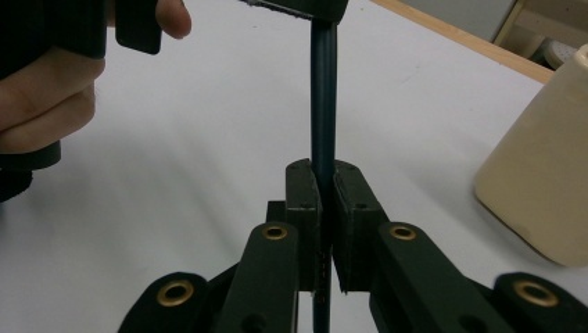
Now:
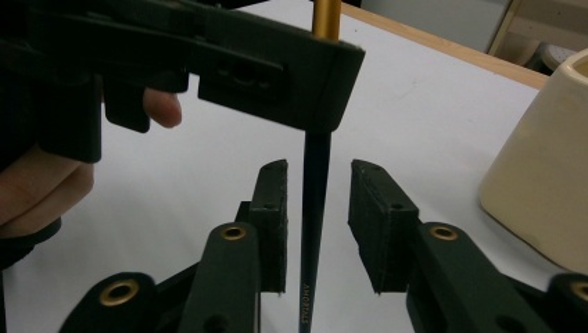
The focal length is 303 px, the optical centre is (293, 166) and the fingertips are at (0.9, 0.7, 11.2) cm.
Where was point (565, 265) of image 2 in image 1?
[552, 257]
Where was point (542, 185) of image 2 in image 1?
[540, 177]
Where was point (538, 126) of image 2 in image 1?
[542, 117]
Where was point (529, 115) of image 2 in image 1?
[533, 106]
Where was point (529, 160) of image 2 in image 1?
[529, 151]
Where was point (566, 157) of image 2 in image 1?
[567, 150]
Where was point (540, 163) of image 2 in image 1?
[540, 154]
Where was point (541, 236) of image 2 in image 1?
[532, 228]
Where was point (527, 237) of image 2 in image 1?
[518, 229]
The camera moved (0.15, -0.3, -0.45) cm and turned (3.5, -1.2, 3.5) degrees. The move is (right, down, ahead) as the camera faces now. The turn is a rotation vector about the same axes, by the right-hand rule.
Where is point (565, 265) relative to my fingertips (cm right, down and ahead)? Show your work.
In image 1: (552, 257)
Lens distortion: small
Without the rotation = (552, 257) rotated by (-3.5, 1.2, -3.5) degrees = (574, 263)
Shift in x = 574 - 565 = 9 px, too small to triangulate
Depth ≈ 18.1 cm
Right of the camera ≈ 16.4 cm
Down from the camera ≈ 6.0 cm
Offset = (right, down, depth) - fingertips = (16.4, 6.0, 18.1) - (0.9, 0.7, 11.2) = (15.5, 5.3, 6.9) cm
Would closing now pinch that exact spot? no
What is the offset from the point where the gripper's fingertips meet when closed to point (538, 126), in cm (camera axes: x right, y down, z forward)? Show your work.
In image 1: (542, 117)
Lens distortion: small
Without the rotation = (542, 117) rotated by (-3.5, 1.2, -3.5) degrees = (547, 120)
Shift in x = 547 - 538 = 9 px, too small to triangulate
Depth ≈ 16.4 cm
Right of the camera ≈ 13.5 cm
Down from the camera ≈ -2.1 cm
Offset = (right, down, depth) - fingertips = (13.5, -2.1, 16.4) - (0.9, 0.7, 11.2) = (12.6, -2.8, 5.2) cm
Would closing now pinch that exact spot? no
